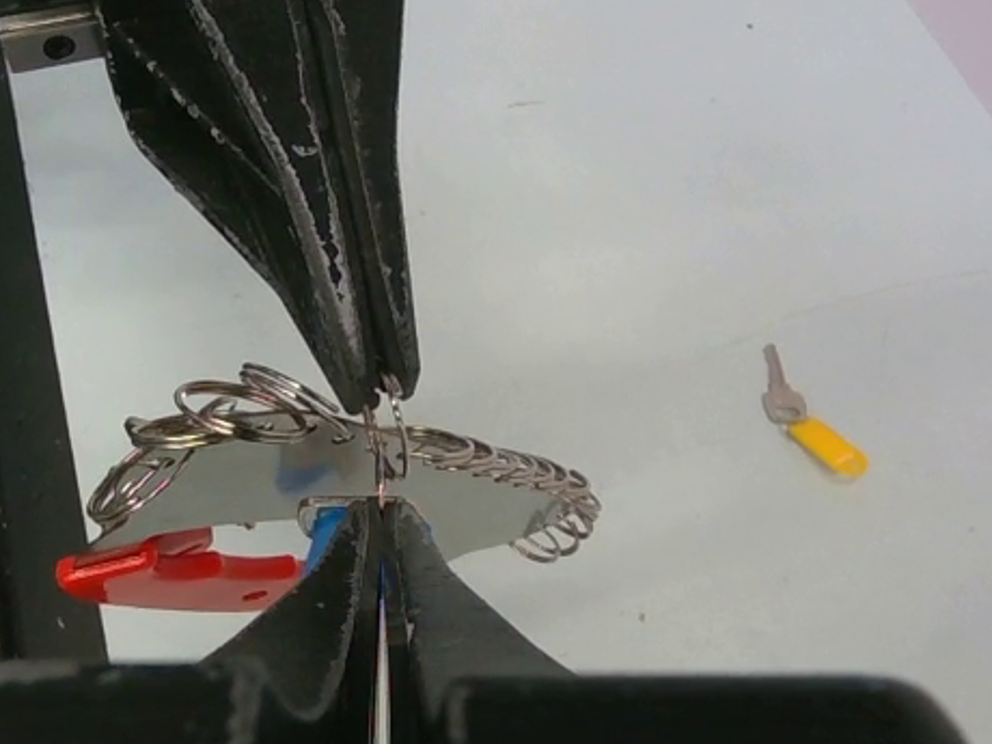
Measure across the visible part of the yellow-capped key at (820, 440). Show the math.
Physical size ≈ 7.1 cm
Edges: (768, 377), (850, 477)
Size in the image = √((850 - 768)² + (477 - 377)²) = 129 px
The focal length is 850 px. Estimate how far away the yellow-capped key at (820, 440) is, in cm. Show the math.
Distance from the camera = focal length · physical size / size in the image = 850 · 7.1 / 129 = 46.8 cm
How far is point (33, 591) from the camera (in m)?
0.370
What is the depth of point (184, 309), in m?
0.440
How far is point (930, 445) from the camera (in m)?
0.488
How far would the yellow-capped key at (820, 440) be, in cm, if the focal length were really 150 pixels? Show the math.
Distance from the camera = focal length · physical size / size in the image = 150 · 7.1 / 129 = 8.3 cm
